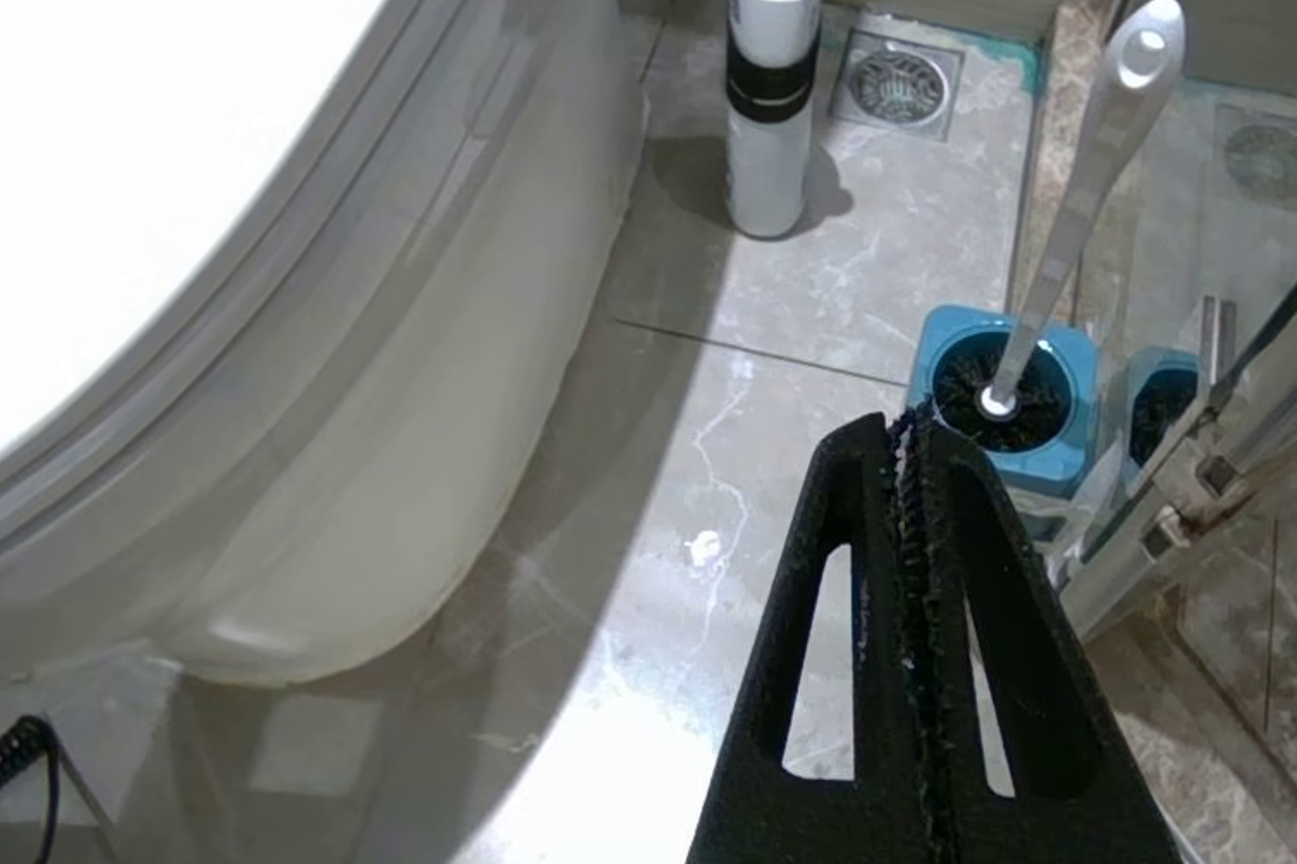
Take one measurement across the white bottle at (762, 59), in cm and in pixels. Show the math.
Real size ~ 5.4 cm
Edges: (728, 56), (813, 65)
Size in pixels = sqrt((813 - 728)**2 + (65 - 56)**2) = 85 px
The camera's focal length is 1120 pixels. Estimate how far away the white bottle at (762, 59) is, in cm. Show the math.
Distance from the camera = focal length * real size / size in pixels = 1120 * 5.4 / 85 = 71.2 cm
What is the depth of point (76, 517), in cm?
32.9
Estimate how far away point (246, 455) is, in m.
0.40
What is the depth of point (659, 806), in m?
0.68
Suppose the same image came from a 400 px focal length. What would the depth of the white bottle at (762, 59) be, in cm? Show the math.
Distance from the camera = focal length * real size / size in pixels = 400 * 5.4 / 85 = 25.4 cm
